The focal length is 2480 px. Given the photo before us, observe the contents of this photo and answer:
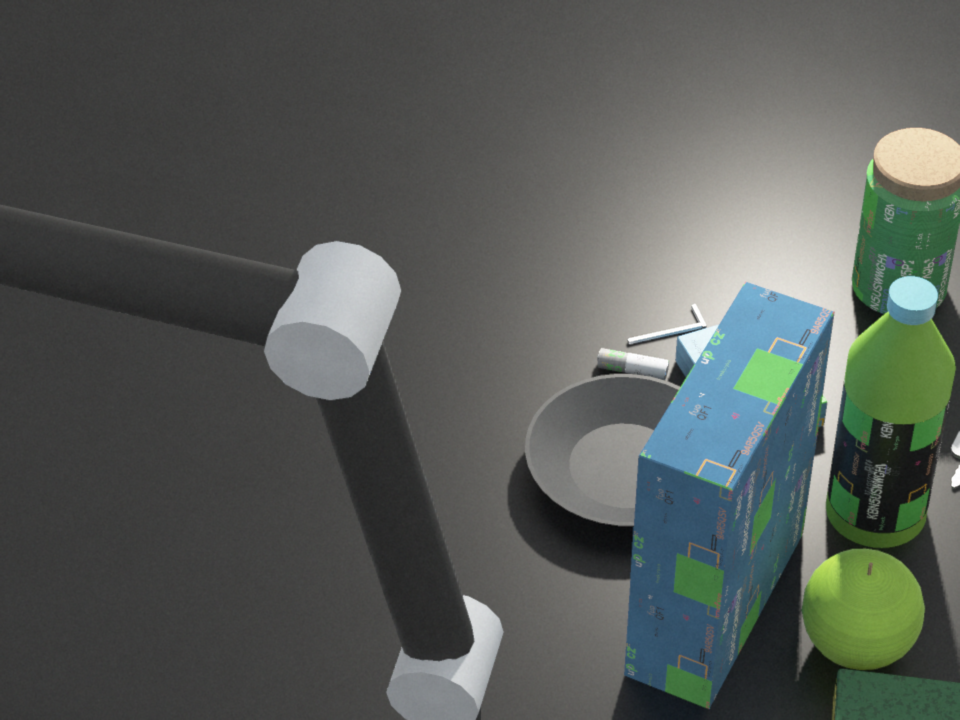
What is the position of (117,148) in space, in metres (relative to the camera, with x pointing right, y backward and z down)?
(-0.286, -1.962, -0.167)

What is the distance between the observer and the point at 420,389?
1.781 meters

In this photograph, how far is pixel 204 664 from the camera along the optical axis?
161.2 cm

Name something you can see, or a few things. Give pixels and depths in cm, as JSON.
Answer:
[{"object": "hex key", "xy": [673, 331], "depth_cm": 181.5}, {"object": "box", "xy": [725, 492], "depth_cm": 143.6}]

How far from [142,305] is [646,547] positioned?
0.380 m

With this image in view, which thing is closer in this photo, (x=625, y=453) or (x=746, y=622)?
(x=746, y=622)

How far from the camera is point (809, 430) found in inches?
62.40

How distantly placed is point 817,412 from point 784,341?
93mm

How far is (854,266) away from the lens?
72.15 inches

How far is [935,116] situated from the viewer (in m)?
1.986

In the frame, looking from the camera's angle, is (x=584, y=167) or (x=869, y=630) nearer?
(x=869, y=630)

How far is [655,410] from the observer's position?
175.1 cm

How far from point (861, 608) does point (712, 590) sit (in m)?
0.115

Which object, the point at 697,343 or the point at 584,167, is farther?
the point at 584,167

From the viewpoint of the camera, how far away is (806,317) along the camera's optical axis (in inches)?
60.16

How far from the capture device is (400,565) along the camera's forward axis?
1.359 metres

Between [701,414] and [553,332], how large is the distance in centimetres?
36.0

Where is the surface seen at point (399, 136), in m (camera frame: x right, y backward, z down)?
(-0.064, -1.971, -0.177)
